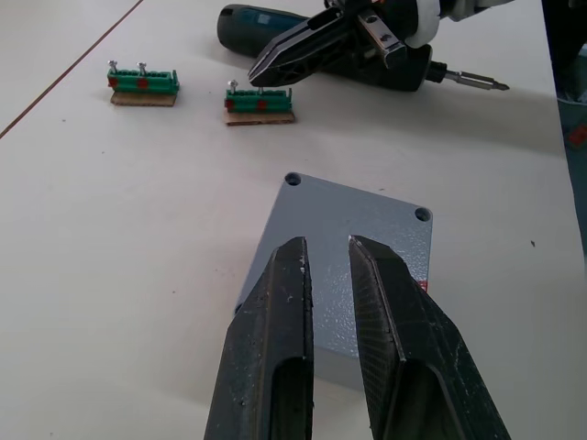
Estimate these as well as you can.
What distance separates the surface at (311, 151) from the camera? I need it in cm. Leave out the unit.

25.9

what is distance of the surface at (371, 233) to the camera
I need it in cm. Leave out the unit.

15.9

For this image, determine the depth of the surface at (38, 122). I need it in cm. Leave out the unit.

24.9

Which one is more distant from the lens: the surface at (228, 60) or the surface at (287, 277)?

surface at (228, 60)

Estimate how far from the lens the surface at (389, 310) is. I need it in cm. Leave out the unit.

6.7

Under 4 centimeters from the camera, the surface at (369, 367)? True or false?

False.

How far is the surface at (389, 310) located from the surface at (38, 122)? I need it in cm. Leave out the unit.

28.3

